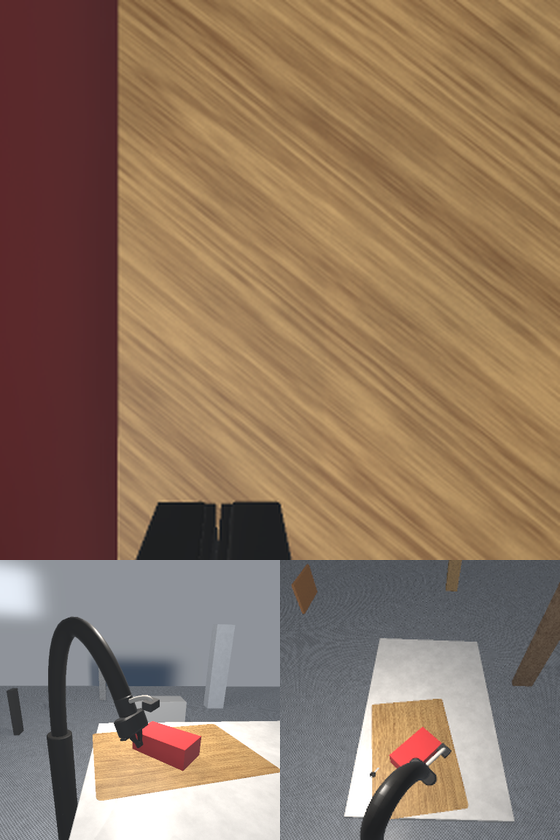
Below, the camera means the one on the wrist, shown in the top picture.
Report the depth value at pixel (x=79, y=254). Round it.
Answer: 17 centimeters
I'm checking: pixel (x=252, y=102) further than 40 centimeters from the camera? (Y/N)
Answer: N
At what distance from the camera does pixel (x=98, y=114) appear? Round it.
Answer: 18 centimeters
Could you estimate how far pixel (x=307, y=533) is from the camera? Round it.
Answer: 19 centimeters
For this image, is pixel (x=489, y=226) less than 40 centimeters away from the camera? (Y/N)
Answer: Y
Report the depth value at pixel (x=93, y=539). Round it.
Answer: 18 centimeters
